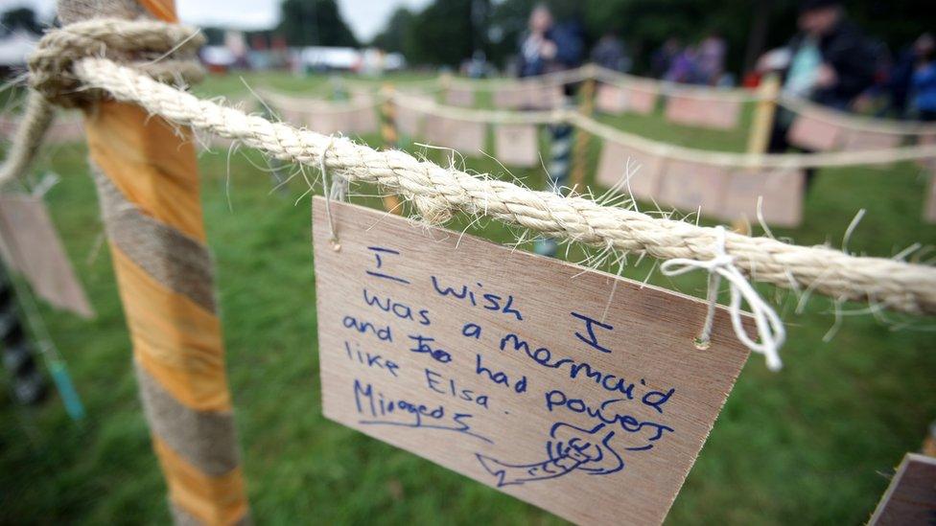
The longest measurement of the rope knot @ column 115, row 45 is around 11.7 centimetres.
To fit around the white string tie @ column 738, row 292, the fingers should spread 3.3 centimetres.
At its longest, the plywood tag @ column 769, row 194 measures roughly 19.3 centimetres.
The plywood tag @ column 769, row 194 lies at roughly 102.1 centimetres from the camera.
